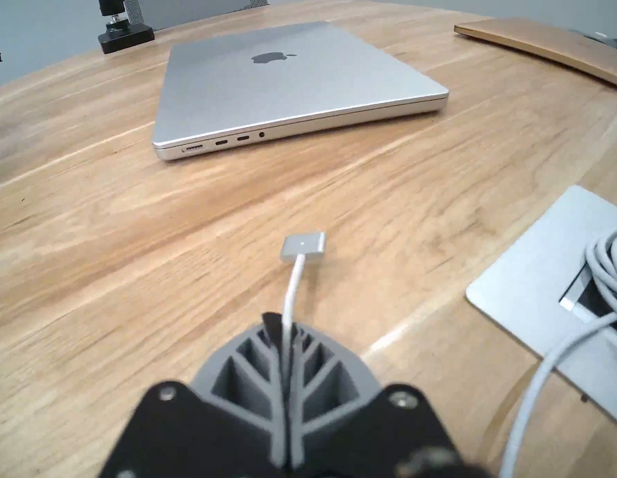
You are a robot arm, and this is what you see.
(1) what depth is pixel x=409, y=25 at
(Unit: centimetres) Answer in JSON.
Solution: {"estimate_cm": 48.9}
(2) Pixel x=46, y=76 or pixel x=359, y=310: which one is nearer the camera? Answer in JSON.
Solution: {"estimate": "pixel x=359, y=310"}
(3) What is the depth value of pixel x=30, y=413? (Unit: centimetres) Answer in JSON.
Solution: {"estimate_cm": 10.3}
